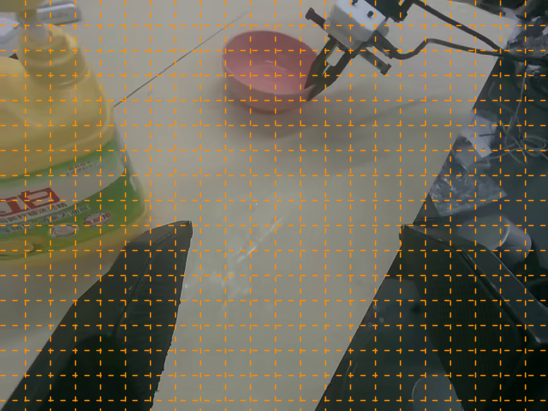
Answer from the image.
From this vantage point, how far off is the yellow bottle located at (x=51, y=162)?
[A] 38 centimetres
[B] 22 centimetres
B

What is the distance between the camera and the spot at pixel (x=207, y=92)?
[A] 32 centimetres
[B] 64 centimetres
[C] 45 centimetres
C

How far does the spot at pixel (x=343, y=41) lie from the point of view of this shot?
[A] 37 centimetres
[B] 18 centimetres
A

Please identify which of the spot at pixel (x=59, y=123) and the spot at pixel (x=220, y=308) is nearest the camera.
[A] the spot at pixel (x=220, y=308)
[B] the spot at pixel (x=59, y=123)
B

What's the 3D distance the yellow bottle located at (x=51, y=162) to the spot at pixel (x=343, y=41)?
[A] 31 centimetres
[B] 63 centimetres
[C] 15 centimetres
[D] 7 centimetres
A

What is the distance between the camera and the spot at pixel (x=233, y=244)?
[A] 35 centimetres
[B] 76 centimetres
A

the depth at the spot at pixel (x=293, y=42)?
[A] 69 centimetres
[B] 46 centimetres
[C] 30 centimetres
B

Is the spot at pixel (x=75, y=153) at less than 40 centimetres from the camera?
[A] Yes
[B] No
A

